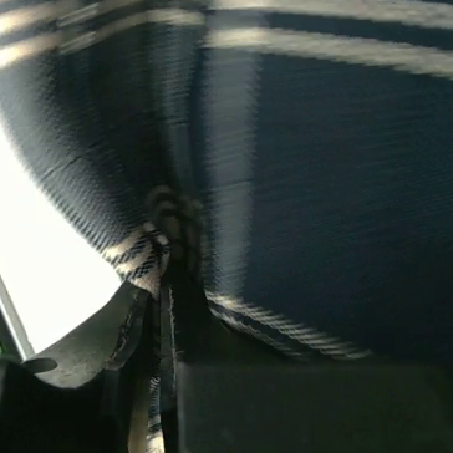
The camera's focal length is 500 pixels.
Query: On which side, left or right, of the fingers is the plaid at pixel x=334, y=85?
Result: I'd say right.
